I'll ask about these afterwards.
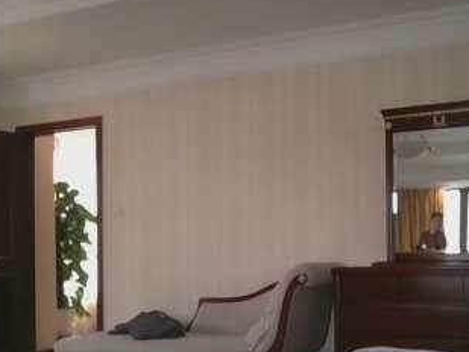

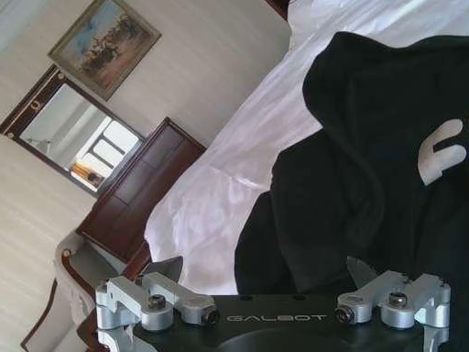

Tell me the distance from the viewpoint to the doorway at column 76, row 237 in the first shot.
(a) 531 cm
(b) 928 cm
(a)
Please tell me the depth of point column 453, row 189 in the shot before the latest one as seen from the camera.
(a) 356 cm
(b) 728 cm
(a)
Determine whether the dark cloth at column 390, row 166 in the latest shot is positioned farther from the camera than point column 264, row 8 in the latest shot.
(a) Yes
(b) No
(b)
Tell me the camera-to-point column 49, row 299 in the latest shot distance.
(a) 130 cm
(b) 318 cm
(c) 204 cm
(b)
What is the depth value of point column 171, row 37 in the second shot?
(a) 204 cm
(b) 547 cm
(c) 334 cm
(c)
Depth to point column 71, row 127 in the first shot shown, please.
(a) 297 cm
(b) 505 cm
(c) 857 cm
(b)
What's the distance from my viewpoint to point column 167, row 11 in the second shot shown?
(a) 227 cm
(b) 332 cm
(b)
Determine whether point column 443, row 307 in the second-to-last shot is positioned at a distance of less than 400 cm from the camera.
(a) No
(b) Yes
(b)
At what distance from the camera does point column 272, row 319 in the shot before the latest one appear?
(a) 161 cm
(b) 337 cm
(b)
